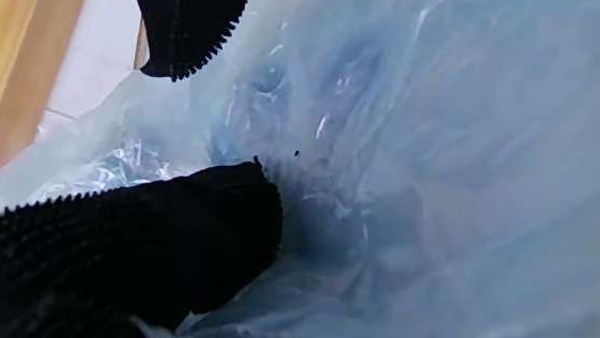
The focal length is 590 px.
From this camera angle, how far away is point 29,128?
0.405 m

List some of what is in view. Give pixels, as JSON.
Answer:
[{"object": "bubble film", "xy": [539, 112]}]

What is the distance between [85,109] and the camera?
428 millimetres

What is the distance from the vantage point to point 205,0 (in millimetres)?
118

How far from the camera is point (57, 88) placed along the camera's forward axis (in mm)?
413

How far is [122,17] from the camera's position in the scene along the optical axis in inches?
17.05

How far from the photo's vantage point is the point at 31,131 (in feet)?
1.334

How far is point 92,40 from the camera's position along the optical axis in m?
0.424

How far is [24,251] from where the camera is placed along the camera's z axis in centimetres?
6.2
